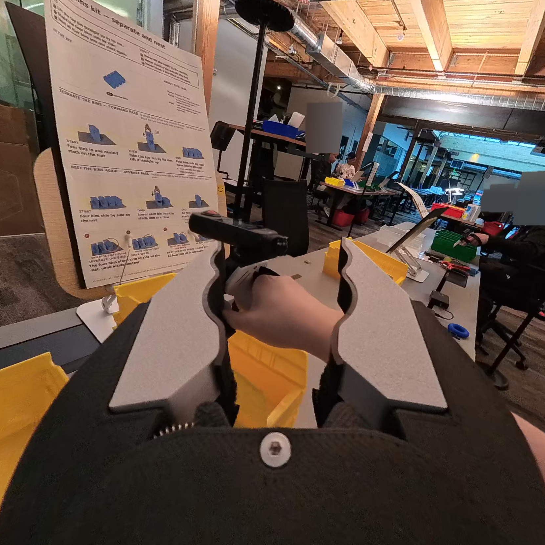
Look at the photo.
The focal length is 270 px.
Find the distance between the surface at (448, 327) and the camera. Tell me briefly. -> Looks like 36.6 inches.
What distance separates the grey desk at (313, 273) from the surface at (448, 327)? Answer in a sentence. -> It's about 20.5 inches.
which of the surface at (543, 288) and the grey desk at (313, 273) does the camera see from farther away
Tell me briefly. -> Farther: the surface at (543, 288)
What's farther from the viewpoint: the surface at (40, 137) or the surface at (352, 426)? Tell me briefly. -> Looks like the surface at (40, 137).
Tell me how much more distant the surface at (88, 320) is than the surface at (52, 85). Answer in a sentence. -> That's about 7.7 inches.
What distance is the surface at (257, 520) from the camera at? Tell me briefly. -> 1.7 inches.
